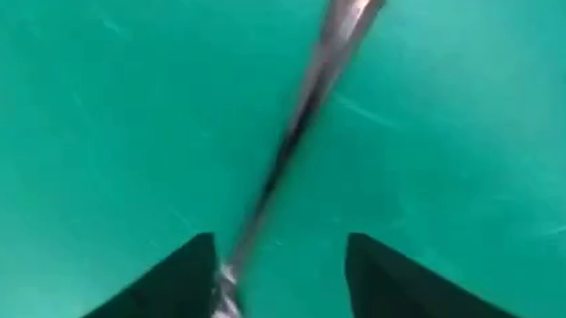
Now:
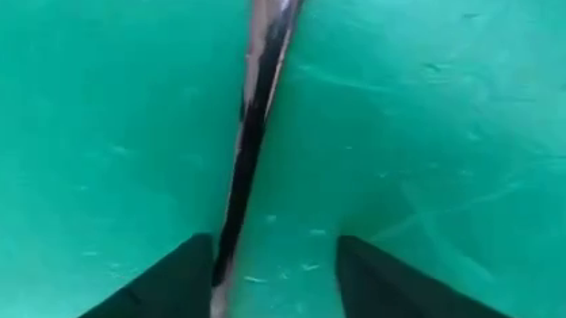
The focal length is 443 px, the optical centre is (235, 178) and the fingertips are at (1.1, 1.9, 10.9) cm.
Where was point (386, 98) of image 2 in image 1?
[397, 132]
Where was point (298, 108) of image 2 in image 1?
[329, 131]
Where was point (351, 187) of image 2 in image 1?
[361, 192]
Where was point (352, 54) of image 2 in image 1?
[382, 96]
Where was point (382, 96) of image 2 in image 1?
[395, 130]
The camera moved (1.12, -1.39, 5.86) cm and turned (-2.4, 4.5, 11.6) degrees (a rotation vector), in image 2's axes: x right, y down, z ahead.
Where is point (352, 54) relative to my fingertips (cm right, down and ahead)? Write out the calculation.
Match in image 1: (382, 96)
Lens distortion: too large to triangulate
Estimated depth ≈ 9.2 cm
Right of the camera = (x - centre x) · depth / focal length = (352 - 235) · 9.2 / 443 = 2.4 cm
Down from the camera = (y - centre y) · depth / focal length = (54 - 178) · 9.2 / 443 = -2.6 cm
From the fingertips = (right, down, depth) - fingertips = (2.4, -2.6, 9.2) - (1.1, 1.9, 10.9) = (1.3, -4.5, -1.7) cm
Would the fingertips close on that exact spot? no
